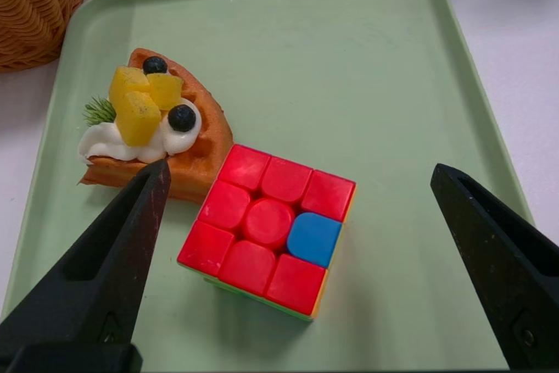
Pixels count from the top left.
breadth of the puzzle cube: 5.6 centimetres.
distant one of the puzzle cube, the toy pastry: The toy pastry.
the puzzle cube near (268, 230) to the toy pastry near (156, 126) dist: 7.8 centimetres.
